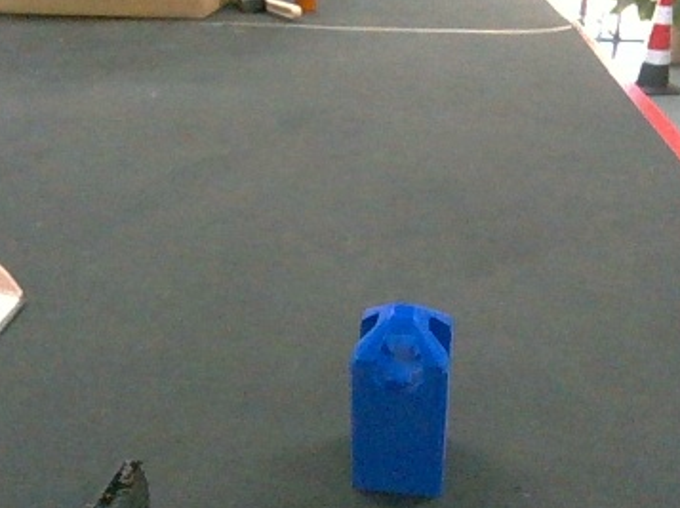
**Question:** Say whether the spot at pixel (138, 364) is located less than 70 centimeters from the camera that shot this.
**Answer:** yes

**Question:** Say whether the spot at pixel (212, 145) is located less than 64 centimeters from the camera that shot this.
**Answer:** no

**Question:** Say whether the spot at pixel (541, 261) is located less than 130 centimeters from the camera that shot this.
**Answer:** yes

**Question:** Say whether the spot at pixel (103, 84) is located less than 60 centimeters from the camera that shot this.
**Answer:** no

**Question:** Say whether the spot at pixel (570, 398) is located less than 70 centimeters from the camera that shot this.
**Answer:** yes

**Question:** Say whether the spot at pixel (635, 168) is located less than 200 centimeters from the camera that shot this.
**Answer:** yes

